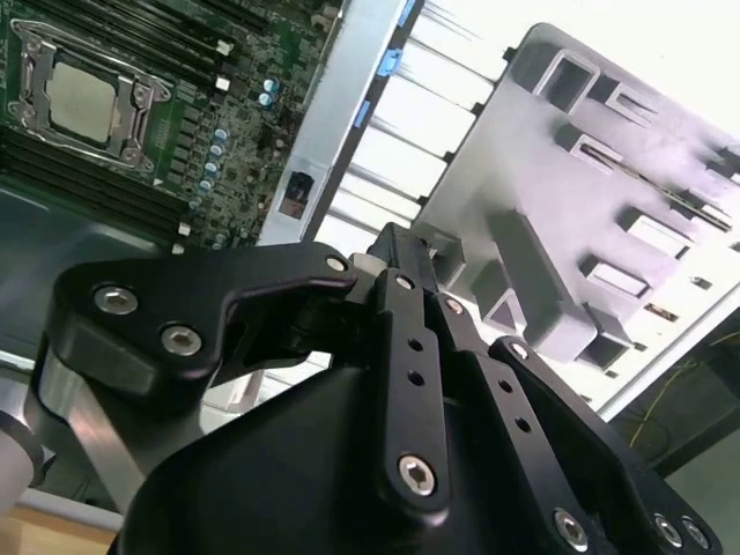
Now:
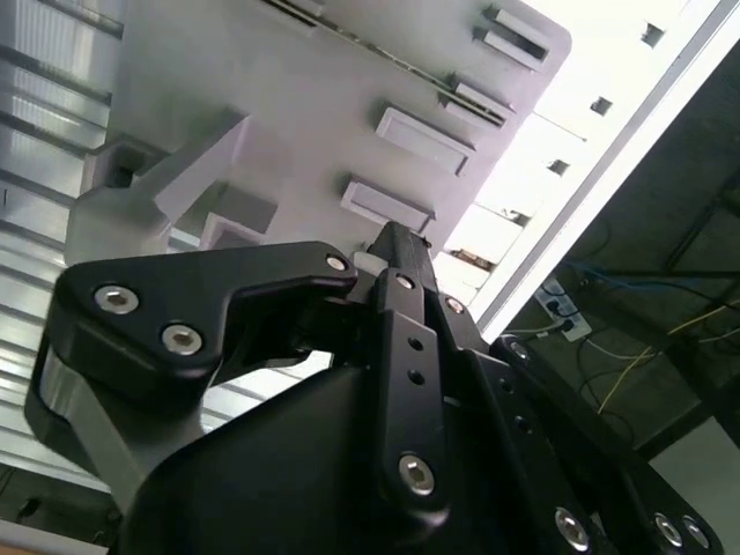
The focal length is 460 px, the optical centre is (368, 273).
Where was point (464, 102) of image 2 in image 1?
[703, 215]
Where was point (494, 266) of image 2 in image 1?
[676, 317]
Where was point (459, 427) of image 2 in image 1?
on the gripper
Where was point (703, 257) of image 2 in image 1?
out of view
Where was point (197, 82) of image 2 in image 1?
[496, 193]
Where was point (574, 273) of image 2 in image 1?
hidden
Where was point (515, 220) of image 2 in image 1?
[698, 283]
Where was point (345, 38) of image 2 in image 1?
[617, 168]
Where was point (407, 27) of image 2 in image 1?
[662, 160]
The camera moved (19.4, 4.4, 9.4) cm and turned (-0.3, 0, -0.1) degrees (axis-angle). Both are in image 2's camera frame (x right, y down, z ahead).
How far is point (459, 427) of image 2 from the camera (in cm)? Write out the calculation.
In image 1: it moves with the camera, so can't triangulate
Estimated depth ≈ 8.9 cm
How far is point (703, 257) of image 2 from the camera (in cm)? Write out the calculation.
In image 1: out of view, so can't triangulate
Estimated depth ≈ 116.8 cm
